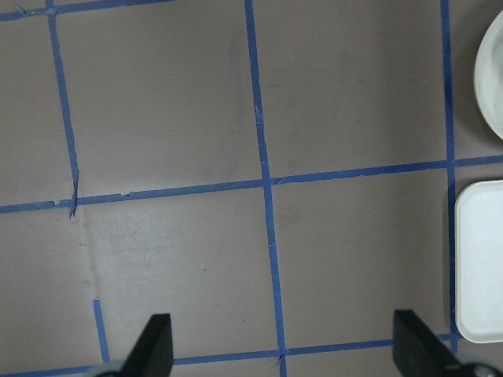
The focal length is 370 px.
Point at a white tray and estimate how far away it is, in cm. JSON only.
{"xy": [479, 204], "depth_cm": 47.8}
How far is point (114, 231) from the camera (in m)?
0.487
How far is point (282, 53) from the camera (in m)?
0.455
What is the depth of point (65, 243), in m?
0.490
